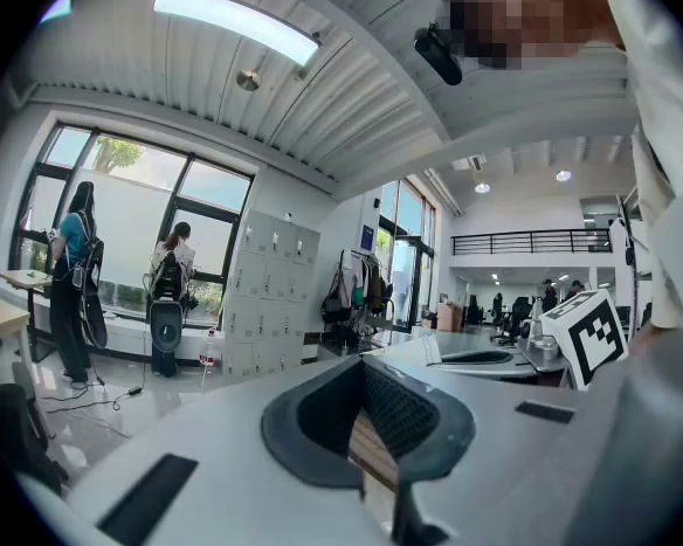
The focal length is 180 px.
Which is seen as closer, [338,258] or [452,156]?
[452,156]

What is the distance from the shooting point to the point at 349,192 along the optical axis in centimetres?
259.0

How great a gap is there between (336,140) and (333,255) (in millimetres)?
1700

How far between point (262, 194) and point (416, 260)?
14.923 ft

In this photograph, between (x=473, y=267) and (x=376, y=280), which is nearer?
(x=376, y=280)

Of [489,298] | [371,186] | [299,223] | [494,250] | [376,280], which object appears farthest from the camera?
[489,298]

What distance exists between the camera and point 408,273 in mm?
5040

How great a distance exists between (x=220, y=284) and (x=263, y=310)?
928mm

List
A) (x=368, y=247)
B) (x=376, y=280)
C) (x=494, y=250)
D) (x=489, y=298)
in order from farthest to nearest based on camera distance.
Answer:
(x=489, y=298) → (x=494, y=250) → (x=368, y=247) → (x=376, y=280)

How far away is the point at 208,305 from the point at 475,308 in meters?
10.570

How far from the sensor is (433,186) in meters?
5.296

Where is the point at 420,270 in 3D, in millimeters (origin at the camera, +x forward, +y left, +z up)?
(5204, -2474, 72)

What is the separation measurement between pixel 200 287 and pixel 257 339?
1128 millimetres

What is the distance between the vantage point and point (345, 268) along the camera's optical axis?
9.041 feet

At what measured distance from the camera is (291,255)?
2.023m

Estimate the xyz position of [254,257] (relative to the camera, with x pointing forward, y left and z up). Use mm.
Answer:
(1765, 913, 157)

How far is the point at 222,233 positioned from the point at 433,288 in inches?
244.85

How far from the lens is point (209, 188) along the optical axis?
2.017m

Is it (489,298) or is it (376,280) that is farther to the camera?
(489,298)

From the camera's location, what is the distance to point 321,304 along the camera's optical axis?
277.9 cm

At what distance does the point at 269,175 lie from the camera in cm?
222.9

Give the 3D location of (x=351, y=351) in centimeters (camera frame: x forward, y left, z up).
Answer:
(240.1, -13.0, -112.4)

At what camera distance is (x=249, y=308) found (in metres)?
1.743
